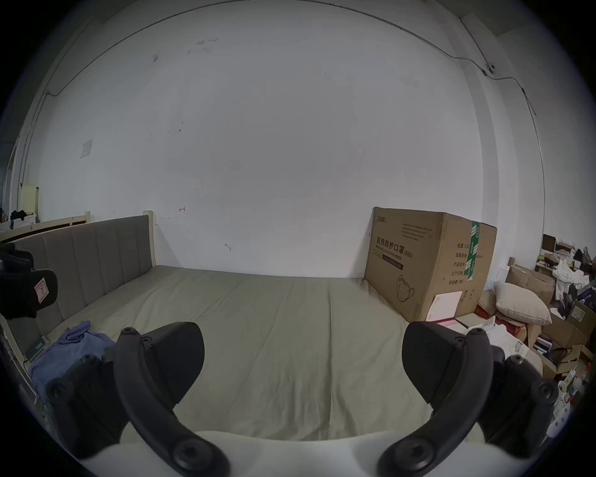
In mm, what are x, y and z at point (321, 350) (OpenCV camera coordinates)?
(72, 355, 503)

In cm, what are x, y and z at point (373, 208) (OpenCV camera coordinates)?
(49.0, -19.7, 110.8)

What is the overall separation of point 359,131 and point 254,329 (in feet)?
4.023

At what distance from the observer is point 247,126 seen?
95.4cm

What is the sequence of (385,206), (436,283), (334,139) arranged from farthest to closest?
1. (385,206)
2. (334,139)
3. (436,283)

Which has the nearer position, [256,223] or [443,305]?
[443,305]

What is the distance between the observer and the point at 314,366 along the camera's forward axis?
0.432 meters

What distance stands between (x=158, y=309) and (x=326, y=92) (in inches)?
59.15

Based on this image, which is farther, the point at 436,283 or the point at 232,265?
the point at 232,265

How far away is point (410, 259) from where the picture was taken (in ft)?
2.381

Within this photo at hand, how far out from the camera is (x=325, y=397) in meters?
0.324

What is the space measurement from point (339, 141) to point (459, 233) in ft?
2.777

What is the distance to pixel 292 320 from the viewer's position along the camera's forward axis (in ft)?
2.182

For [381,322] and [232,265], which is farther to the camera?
[232,265]

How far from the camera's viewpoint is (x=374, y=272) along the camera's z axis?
105.8 cm

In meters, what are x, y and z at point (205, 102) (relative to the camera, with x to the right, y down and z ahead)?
(-0.622, -0.909, 0.887)

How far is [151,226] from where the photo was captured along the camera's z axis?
987 mm

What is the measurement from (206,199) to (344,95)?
44.49 inches

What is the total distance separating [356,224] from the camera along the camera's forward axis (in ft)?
3.681

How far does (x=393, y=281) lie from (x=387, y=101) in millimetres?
1219

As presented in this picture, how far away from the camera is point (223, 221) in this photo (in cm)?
105.1

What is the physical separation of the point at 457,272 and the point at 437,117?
4.202ft

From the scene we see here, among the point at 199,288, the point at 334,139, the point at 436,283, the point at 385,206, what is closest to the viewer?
the point at 436,283
